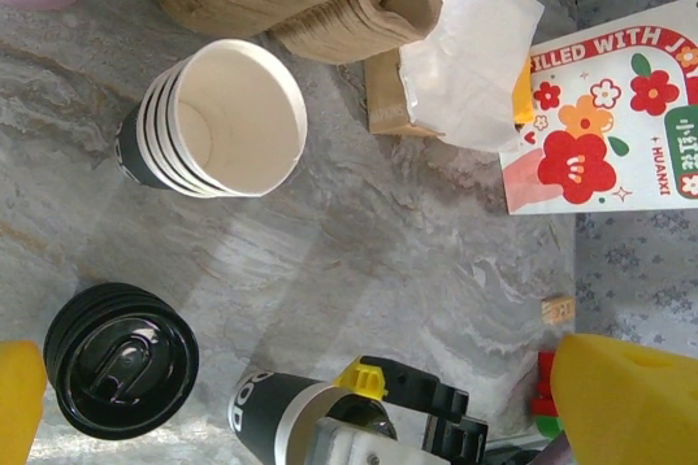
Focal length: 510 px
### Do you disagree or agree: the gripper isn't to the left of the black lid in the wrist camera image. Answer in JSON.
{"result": "agree"}

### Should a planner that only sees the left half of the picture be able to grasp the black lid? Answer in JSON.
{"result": "yes"}

